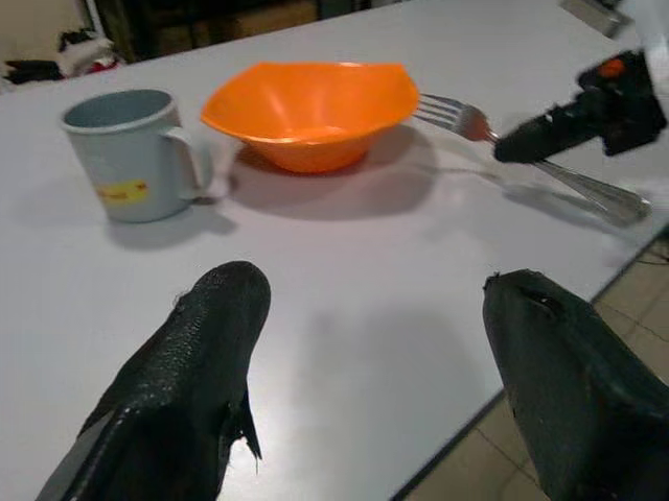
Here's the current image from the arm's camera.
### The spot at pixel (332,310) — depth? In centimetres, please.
25.0 centimetres

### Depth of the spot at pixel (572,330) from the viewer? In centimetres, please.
6.9 centimetres

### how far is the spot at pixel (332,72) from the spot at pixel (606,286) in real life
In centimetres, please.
30.9 centimetres

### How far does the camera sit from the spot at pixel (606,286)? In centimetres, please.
25.9 centimetres

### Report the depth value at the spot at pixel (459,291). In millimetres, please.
260 millimetres

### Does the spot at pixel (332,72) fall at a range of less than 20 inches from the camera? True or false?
True

